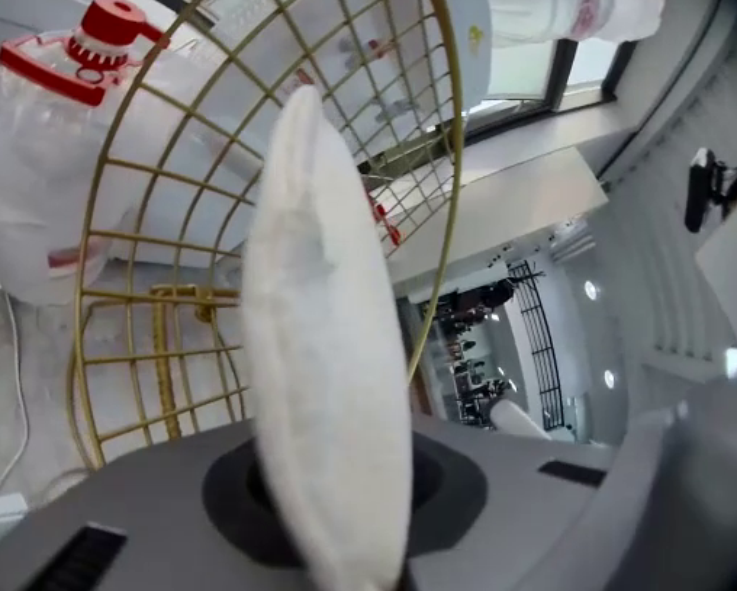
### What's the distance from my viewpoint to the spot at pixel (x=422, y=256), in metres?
That's 1.329 metres.

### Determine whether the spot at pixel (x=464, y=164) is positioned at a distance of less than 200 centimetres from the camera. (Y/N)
Y

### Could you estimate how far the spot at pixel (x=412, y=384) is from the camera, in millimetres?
About 2137 millimetres from the camera.

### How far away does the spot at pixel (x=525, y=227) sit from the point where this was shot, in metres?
The camera is 1.136 metres from the spot at pixel (x=525, y=227).

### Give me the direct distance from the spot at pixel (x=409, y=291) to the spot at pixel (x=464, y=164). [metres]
1.075 metres

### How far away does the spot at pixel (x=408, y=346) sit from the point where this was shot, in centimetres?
236.0 centimetres, roughly.

